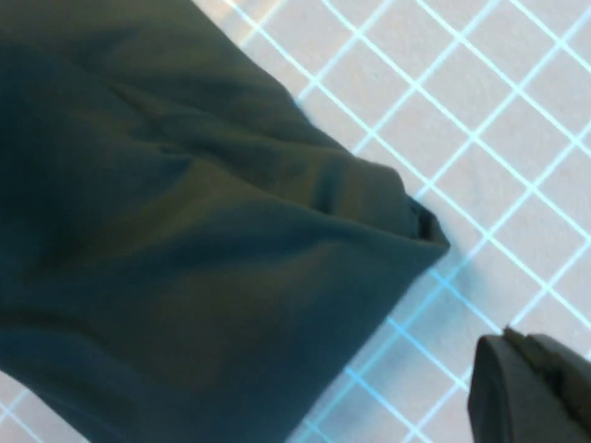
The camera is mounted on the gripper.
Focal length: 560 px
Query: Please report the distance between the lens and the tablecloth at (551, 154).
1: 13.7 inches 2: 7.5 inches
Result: 1: 13.7 inches
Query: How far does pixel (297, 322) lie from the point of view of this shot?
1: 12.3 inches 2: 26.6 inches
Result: 1: 12.3 inches
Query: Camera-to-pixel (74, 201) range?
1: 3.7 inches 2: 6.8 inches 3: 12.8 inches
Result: 3: 12.8 inches
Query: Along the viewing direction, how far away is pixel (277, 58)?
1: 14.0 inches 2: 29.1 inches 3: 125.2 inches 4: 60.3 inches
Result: 1: 14.0 inches
